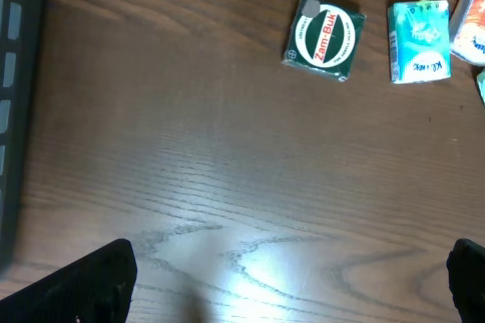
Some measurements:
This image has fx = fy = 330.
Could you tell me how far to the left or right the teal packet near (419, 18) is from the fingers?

0.121 meters to the right, roughly.

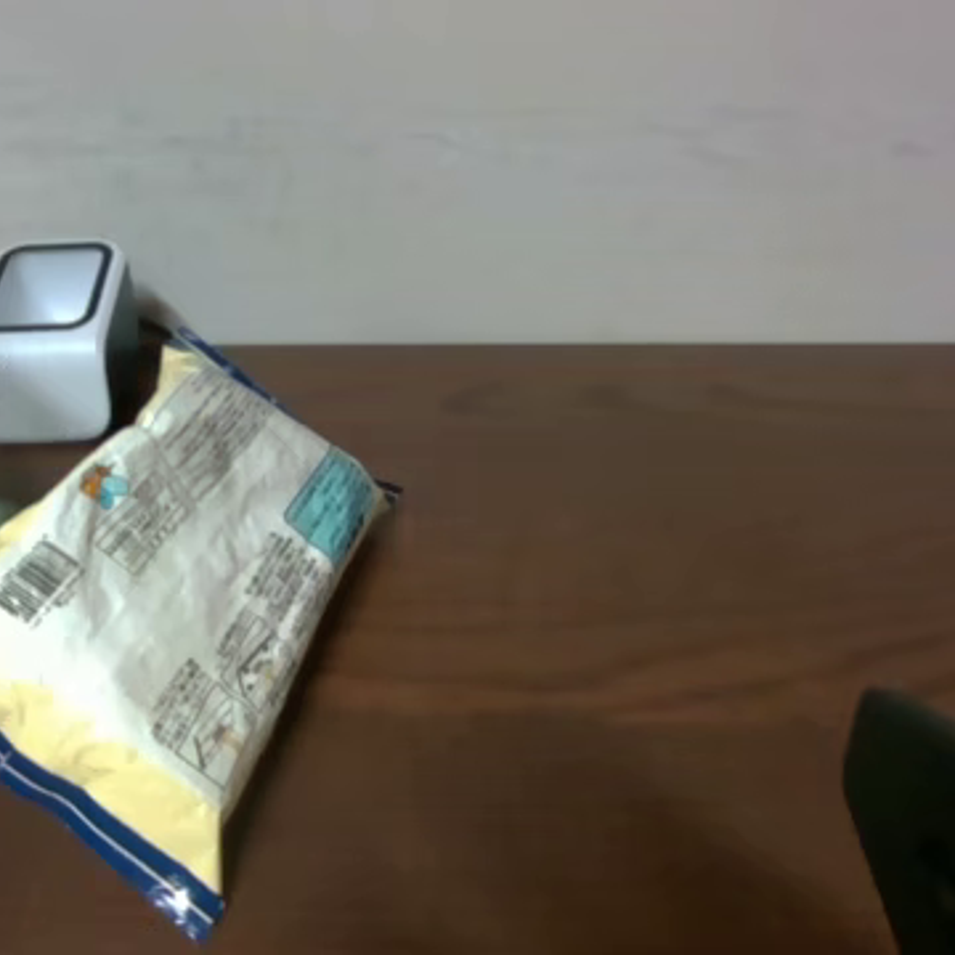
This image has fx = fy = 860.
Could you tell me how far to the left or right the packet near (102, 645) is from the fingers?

0.086 meters to the left, roughly.

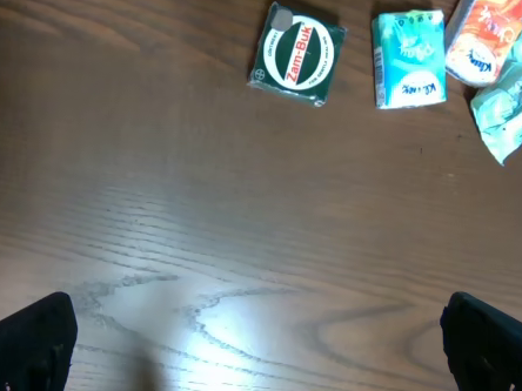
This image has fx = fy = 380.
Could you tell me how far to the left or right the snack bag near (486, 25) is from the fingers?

0.186 meters to the right, roughly.

